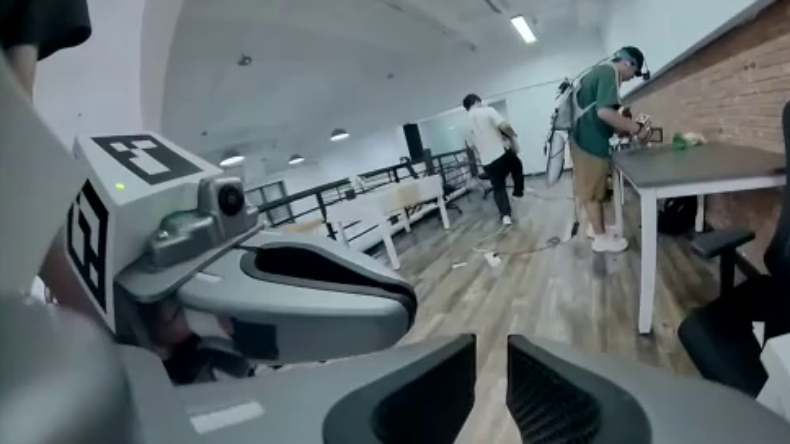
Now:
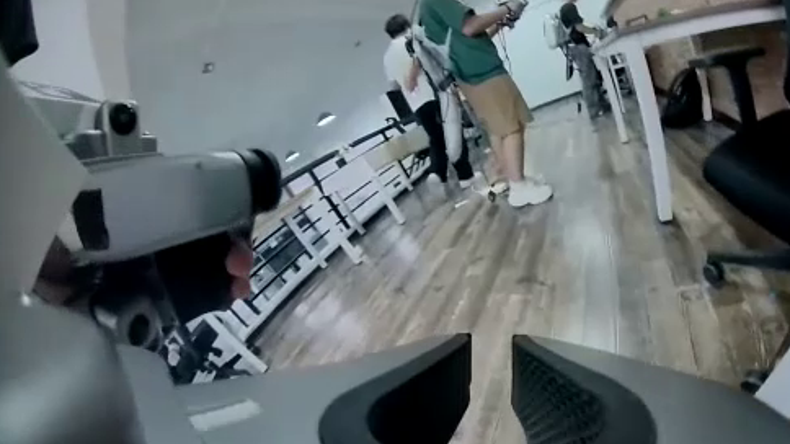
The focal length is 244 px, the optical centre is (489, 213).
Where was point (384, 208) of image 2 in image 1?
[380, 243]
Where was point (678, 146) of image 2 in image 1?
[667, 254]
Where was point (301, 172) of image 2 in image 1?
[307, 193]
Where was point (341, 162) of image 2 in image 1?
[350, 194]
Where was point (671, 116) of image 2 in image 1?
[666, 221]
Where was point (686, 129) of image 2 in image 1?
[676, 238]
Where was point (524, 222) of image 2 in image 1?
[518, 305]
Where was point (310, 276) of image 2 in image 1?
hidden
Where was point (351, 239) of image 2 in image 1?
hidden
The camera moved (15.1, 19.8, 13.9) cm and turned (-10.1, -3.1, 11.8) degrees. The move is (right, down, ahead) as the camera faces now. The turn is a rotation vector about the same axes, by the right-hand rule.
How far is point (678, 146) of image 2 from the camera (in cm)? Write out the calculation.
In image 1: (667, 254)
Lens distortion: too large to triangulate
Depth ≈ 136.0 cm
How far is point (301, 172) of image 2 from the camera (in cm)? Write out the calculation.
In image 1: (307, 193)
Lens distortion: too large to triangulate
Depth ≈ 231.0 cm
